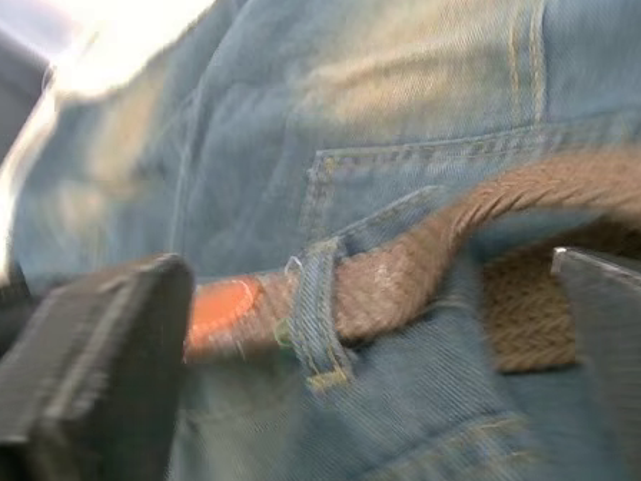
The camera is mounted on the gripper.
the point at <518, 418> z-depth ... 0.128 meters.
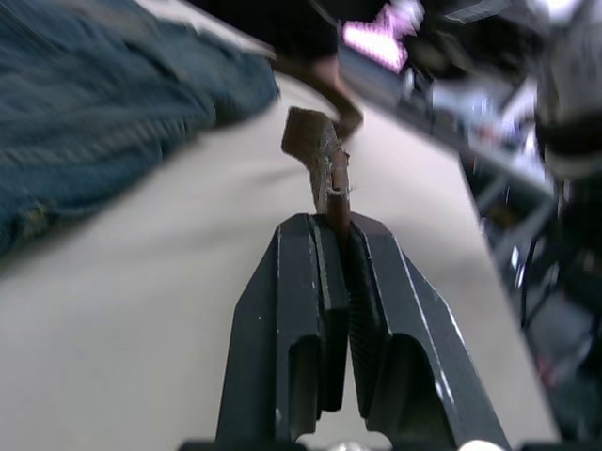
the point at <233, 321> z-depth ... 0.063 meters.
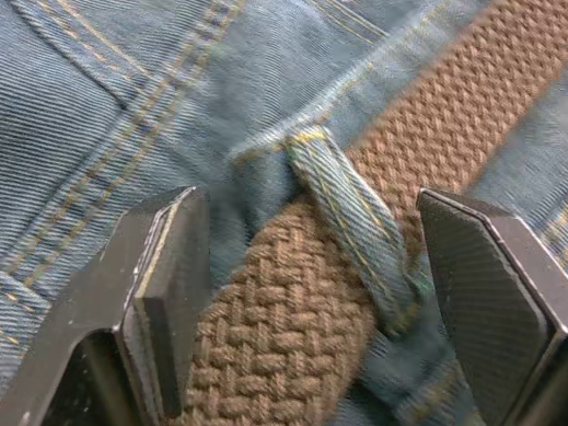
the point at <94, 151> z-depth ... 0.101 meters.
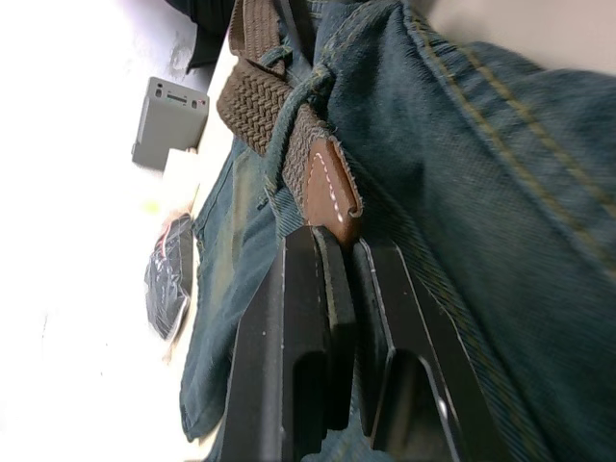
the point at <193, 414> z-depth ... 0.328 meters.
